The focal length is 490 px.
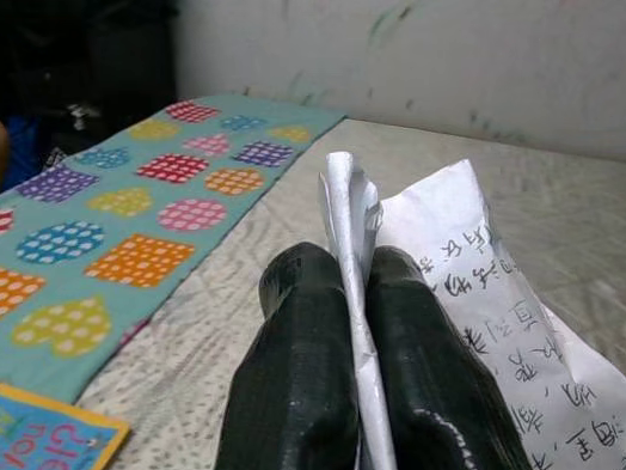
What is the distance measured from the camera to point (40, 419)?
510mm

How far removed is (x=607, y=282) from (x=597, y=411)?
2.673 feet

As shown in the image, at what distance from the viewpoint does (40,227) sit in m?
0.85

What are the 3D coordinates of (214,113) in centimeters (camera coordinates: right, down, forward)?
(-28.7, -35.2, 141.3)

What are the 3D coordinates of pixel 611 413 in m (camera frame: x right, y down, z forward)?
(0.066, 0.040, 0.108)

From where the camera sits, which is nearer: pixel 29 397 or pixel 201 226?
pixel 29 397

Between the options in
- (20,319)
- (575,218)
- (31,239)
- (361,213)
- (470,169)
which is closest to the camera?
(361,213)

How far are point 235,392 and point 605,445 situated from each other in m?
0.09

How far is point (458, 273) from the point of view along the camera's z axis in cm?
11.8

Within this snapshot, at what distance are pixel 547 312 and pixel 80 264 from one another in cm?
77.6

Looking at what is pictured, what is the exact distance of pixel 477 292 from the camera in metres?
0.12

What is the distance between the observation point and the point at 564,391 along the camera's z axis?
0.11 meters

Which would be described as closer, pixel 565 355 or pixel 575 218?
pixel 565 355

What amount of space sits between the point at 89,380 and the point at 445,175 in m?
0.56

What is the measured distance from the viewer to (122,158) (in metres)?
1.12

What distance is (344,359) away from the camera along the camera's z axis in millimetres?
62

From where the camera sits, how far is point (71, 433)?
49.9 centimetres

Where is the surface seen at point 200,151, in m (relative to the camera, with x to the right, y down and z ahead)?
(-0.275, -0.201, 1.180)

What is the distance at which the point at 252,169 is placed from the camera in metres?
1.11

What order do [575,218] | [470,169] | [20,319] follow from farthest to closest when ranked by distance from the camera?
[575,218] → [20,319] → [470,169]

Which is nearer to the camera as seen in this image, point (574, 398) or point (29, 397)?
point (574, 398)

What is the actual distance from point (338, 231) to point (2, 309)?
73.6 centimetres
